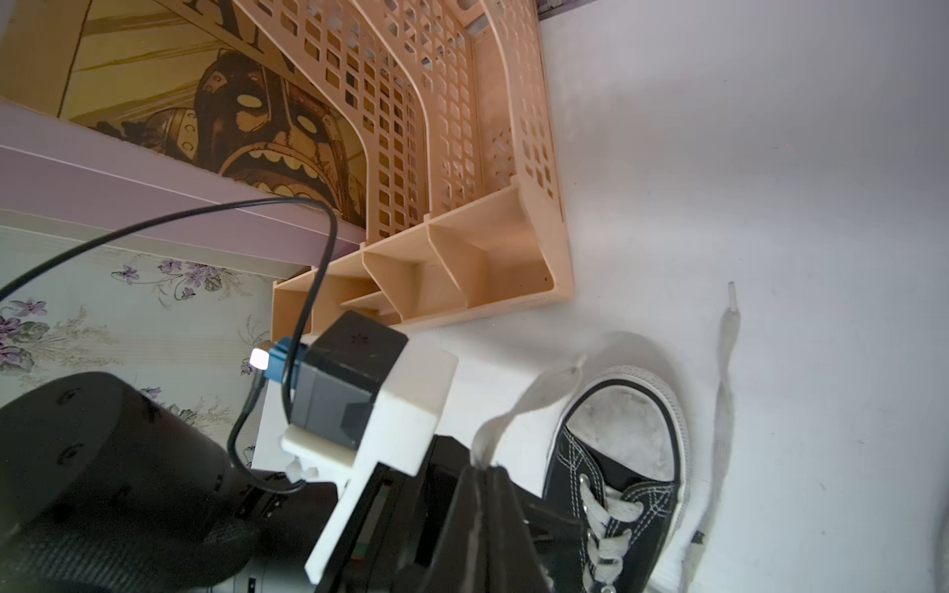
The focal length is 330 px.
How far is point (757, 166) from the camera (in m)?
0.229
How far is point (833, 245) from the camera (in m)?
0.202
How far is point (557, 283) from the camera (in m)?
0.248
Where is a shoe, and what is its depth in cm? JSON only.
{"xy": [618, 466], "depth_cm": 21.3}
